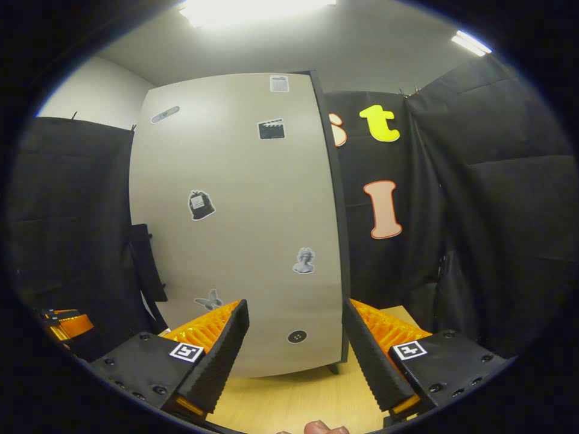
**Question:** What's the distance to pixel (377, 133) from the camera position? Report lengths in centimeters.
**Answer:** 87.9 centimeters

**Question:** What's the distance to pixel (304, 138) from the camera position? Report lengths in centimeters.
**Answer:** 31.4 centimeters

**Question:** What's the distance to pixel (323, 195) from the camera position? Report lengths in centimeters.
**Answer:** 32.1 centimeters

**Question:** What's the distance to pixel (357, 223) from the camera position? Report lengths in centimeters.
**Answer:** 85.6 centimeters

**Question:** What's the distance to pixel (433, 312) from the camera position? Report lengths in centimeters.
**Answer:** 70.5 centimeters

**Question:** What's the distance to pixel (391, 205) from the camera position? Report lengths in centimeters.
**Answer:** 85.2 centimeters

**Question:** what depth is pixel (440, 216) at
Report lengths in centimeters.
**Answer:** 76.7 centimeters

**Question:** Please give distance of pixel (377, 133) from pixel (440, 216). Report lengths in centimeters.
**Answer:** 59.7 centimeters

